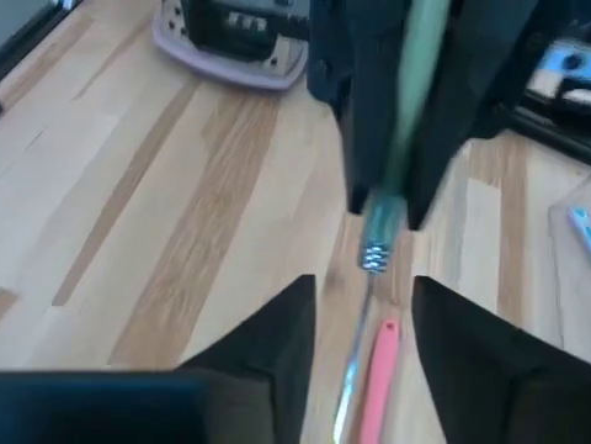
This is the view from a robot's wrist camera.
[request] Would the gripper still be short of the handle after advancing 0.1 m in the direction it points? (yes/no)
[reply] yes
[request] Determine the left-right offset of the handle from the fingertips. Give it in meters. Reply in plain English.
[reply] Maybe 0.036 m right.
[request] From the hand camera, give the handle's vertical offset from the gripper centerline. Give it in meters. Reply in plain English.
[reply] Around 0.156 m down, I think.
